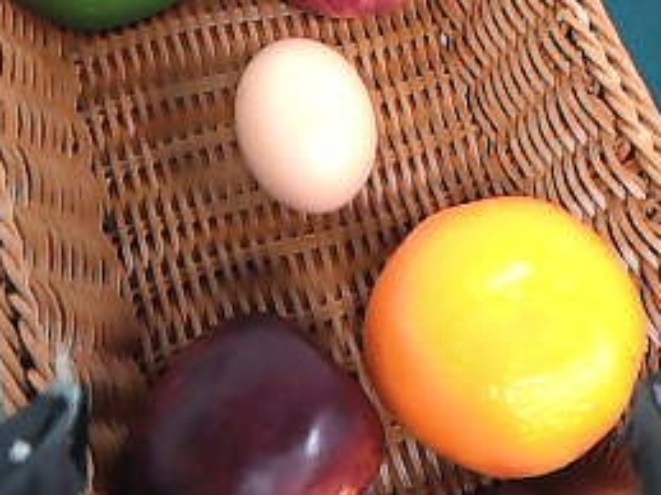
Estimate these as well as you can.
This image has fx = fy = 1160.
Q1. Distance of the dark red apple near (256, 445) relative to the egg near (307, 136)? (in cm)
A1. The segment joining the egg near (307, 136) and the dark red apple near (256, 445) has a length of 10.0 cm.

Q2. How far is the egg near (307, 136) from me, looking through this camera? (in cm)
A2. Relative to the camera, the egg near (307, 136) sits at a depth of 34.9 cm.

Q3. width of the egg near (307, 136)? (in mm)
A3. The egg near (307, 136) measures 43 mm across.

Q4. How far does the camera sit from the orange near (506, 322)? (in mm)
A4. Seen from the camera, the orange near (506, 322) lies at a depth of 302 mm.

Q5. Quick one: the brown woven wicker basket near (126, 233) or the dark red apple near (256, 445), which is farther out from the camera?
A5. Between the dark red apple near (256, 445) and the brown woven wicker basket near (126, 233), the greater distance from the camera belongs to the brown woven wicker basket.

